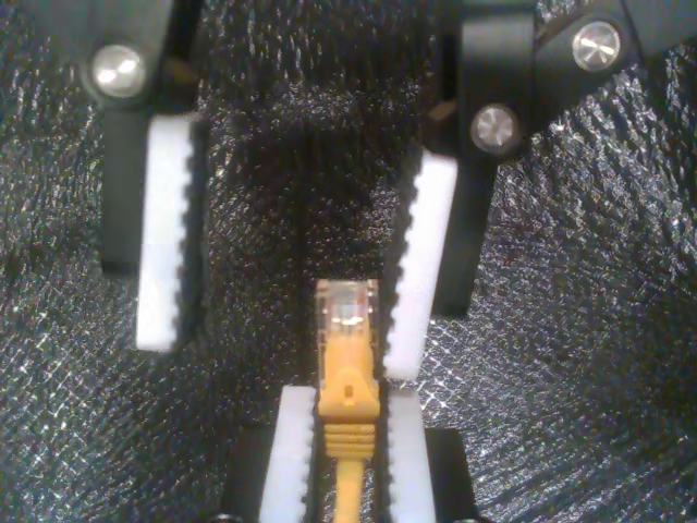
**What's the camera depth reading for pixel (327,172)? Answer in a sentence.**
The depth is 417 millimetres.

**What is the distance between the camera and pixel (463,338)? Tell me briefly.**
Around 411 millimetres.

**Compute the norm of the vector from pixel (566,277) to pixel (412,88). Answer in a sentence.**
That's roughly 152 millimetres.

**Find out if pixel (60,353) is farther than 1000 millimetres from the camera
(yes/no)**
no

